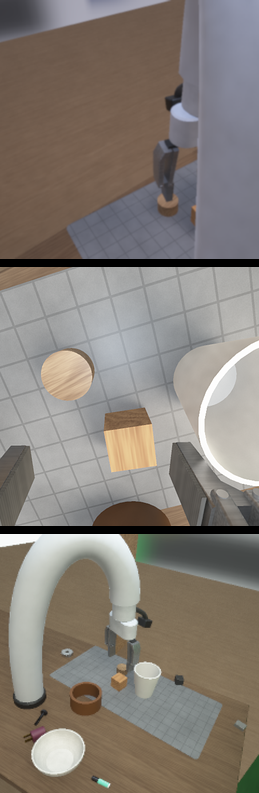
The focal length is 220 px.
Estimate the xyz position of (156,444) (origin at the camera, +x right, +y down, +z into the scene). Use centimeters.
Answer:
(2.6, 4.7, 21.5)

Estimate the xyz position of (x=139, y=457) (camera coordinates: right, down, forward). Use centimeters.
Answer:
(0.8, 4.9, 17.5)

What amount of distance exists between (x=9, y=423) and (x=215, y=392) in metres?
0.191

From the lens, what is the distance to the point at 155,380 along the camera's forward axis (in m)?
0.196

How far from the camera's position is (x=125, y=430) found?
16.7 centimetres

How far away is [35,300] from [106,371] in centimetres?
8.1

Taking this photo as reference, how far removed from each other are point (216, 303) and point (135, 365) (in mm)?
82

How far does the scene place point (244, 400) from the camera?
0.603ft

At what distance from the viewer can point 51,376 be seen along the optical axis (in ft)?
0.536

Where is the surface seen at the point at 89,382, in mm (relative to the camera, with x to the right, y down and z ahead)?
(-31, -11, 167)

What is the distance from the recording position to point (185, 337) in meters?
0.187

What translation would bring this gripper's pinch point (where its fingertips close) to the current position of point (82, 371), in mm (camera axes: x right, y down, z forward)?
(-20, -56, 37)

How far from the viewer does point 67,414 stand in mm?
199

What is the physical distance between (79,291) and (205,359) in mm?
110

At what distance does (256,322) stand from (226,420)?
0.086 metres

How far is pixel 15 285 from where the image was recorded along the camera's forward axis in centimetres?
16.5

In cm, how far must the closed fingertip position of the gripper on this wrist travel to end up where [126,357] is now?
9.4

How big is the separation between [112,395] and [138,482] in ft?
0.325

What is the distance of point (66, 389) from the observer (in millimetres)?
167

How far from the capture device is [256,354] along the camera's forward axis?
0.157 meters

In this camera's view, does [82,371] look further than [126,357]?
No
